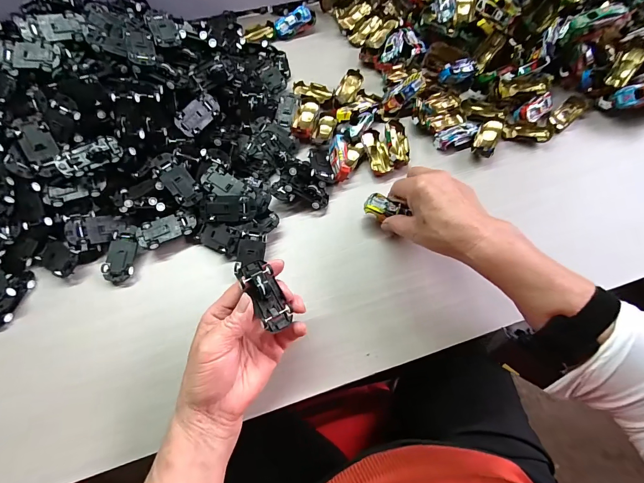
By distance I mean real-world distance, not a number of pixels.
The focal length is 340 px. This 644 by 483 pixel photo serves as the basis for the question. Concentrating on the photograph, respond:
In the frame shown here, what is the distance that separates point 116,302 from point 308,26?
50.4 cm

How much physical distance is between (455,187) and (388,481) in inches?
11.54

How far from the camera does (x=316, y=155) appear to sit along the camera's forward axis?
0.44m

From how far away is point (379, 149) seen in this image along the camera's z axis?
455 millimetres

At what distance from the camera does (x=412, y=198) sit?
334mm

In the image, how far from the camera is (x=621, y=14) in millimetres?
435

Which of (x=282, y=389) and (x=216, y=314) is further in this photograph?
(x=282, y=389)

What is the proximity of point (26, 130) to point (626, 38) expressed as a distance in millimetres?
785

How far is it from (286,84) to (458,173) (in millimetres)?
278

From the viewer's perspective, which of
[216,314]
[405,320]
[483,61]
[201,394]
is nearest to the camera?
[201,394]

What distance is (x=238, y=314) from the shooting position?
28.3 cm

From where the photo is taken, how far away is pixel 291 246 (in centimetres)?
40.6

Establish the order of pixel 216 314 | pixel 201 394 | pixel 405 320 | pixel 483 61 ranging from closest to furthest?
1. pixel 201 394
2. pixel 216 314
3. pixel 405 320
4. pixel 483 61

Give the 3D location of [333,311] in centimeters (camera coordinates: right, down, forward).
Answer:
(1.3, 7.8, 37.8)

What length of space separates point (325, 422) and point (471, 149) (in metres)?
0.48

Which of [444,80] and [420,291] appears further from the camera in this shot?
[444,80]

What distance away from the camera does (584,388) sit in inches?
11.02

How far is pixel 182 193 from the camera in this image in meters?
0.39

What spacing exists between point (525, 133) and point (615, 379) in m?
0.34

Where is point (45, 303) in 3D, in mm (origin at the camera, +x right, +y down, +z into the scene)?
(-299, 68, 366)

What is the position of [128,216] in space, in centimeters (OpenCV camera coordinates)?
(-23.1, -3.0, 40.3)

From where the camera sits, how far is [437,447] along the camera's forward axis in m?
0.38

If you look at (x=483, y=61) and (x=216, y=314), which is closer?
(x=216, y=314)
